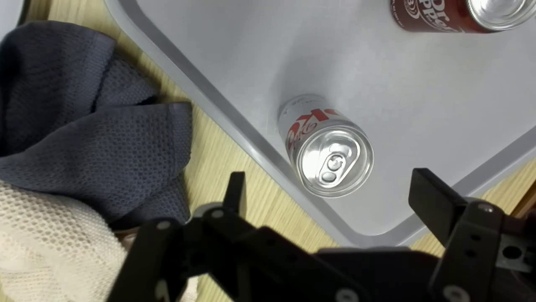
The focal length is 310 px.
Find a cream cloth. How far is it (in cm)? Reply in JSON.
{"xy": [45, 239], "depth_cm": 24.8}
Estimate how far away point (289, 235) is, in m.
0.357
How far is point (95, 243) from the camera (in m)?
0.258
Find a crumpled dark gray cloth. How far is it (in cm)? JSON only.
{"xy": [125, 147], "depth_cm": 26.9}
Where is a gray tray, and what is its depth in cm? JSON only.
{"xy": [419, 92], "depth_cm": 30.4}
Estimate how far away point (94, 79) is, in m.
0.252
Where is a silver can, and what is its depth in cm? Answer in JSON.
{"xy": [324, 143], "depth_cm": 20.3}
